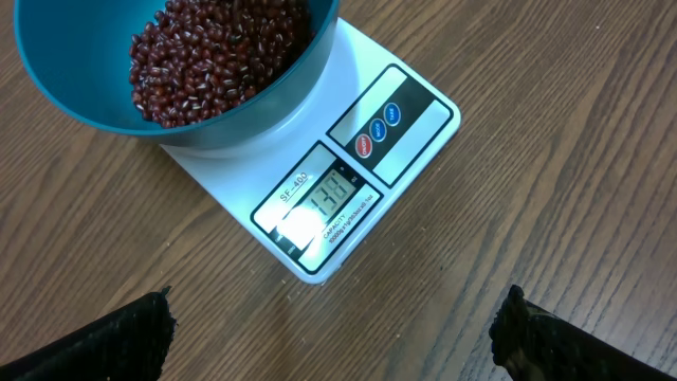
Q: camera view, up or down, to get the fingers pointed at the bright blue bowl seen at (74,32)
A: Up
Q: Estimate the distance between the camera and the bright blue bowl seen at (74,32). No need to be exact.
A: 195 millimetres
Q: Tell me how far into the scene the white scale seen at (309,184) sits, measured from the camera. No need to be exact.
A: 221 millimetres
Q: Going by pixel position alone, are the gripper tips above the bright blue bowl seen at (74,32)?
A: No
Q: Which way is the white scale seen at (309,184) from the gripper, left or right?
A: Left
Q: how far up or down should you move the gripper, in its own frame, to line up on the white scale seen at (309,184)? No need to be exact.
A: Down by 21 millimetres
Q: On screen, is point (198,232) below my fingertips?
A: No
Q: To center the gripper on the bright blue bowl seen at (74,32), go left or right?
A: Left
